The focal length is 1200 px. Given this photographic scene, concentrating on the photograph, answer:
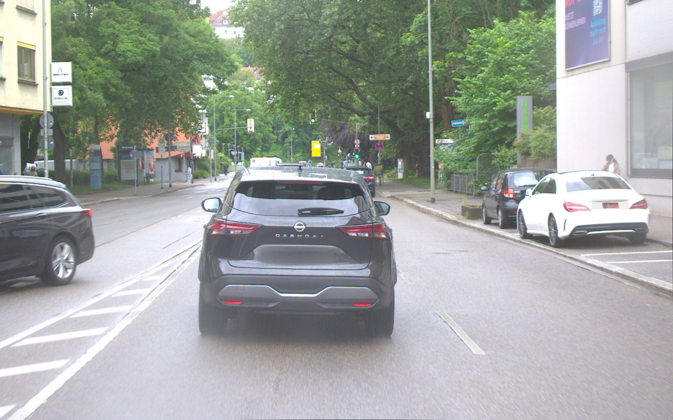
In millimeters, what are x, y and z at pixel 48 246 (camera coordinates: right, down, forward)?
(-3578, 513, 15055)

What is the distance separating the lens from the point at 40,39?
4802 cm

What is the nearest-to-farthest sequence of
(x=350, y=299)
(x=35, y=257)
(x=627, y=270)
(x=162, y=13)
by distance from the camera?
(x=350, y=299) → (x=35, y=257) → (x=627, y=270) → (x=162, y=13)

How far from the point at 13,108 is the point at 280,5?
88.5 feet

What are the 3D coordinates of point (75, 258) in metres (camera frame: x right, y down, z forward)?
(-3.37, 0.69, 15.69)

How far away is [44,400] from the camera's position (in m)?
8.77

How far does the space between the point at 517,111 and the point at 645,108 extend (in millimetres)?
17695

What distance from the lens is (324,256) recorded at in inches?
400

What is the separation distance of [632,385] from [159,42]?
176 feet

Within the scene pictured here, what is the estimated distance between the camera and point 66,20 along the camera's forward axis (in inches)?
2208

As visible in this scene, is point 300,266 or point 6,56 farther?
point 6,56

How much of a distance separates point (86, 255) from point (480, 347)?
6.54 m

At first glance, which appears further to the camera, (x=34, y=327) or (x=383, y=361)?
(x=34, y=327)

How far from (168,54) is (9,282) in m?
50.0

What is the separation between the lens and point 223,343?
1016 centimetres

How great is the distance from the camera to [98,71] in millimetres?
60300

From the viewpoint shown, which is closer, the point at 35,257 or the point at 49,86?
the point at 35,257

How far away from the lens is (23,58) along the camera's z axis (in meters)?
46.1

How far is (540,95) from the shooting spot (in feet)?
144

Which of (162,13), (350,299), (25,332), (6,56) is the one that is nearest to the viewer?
(350,299)

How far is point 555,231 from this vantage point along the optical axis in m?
23.2

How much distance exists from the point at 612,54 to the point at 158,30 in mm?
32699

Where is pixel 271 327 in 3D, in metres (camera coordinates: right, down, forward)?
(-0.53, 1.02, 10.14)
